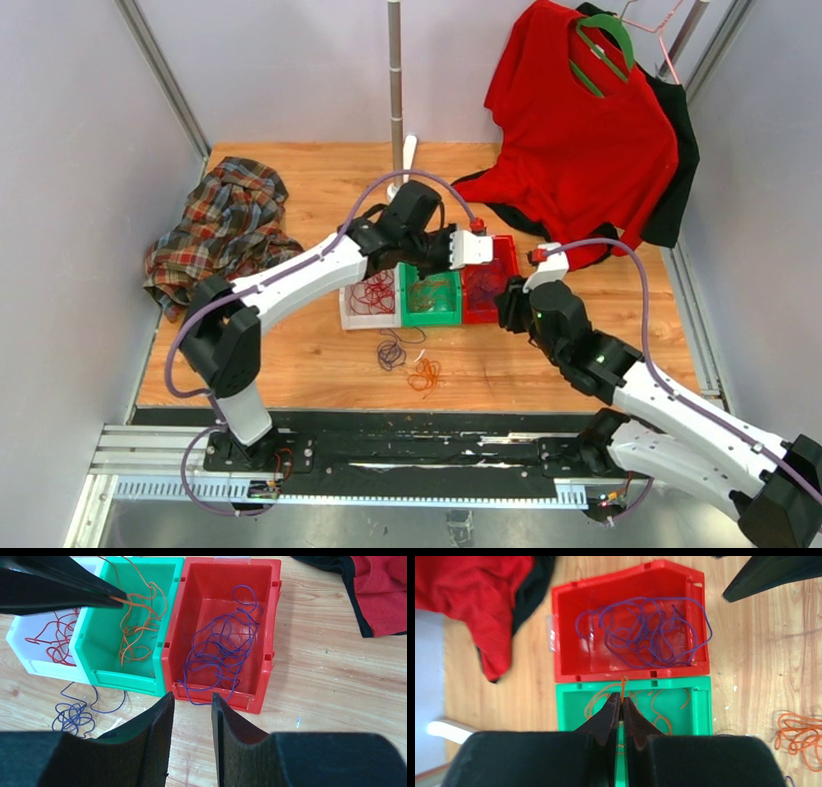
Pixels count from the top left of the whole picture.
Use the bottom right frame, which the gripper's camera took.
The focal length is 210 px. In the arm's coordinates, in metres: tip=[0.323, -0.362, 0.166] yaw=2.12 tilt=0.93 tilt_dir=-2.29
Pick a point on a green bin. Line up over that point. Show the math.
Green bin: pixel (703, 705)
Going straight down, the gripper lands at: (647, 691)
Error right in the picture ≈ 0.054 m
Error up in the picture ≈ -0.015 m
Picture right, in the arm's axes = (cos(yaw), sin(yaw)) = (cos(2.12), sin(2.12)) = (-0.522, 0.853)
Picture up, in the arm's axes = (-sin(yaw), cos(yaw)) = (-0.853, -0.522)
Move = error right × picture right + error up × picture up = 0.054 × (-0.522, 0.853) + (-0.015) × (-0.853, -0.522) = (-0.015, 0.054) m
Target = tip + move = (0.323, -0.362) + (-0.015, 0.054) = (0.308, -0.308) m
Distance to move = √((-0.015)² + 0.054²) = 0.056 m
Lined up before the move (within 0.02 m)? 0.056 ≥ 0.02, so no
